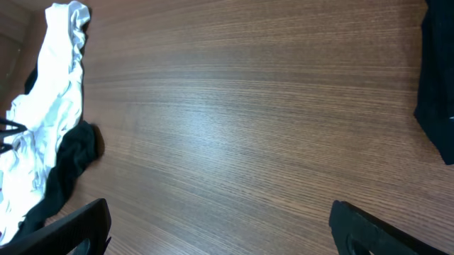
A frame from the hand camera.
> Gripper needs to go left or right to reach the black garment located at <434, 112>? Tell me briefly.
Pretty sure it's right.
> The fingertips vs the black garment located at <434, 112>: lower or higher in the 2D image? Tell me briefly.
In the 2D image, the fingertips appear lower than the black garment located at <434, 112>.
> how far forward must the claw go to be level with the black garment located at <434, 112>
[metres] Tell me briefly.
Around 0.116 metres to go.
